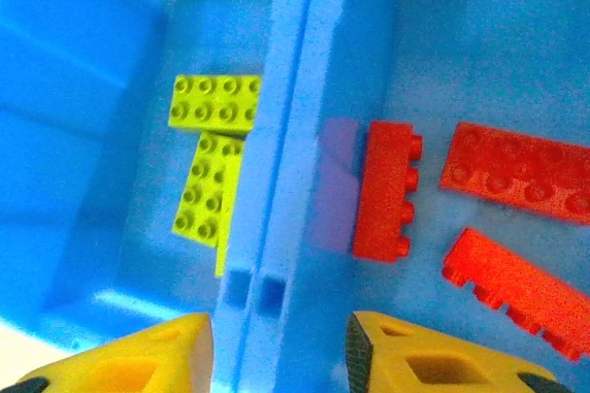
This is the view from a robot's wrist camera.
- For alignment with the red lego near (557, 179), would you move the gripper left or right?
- right
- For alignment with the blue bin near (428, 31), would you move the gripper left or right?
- right
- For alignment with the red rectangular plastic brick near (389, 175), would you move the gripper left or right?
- right
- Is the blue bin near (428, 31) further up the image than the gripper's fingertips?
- yes
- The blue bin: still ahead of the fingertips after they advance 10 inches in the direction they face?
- no
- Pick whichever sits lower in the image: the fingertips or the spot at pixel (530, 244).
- the fingertips
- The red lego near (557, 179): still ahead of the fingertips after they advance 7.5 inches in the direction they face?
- no
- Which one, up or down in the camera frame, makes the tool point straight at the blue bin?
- up
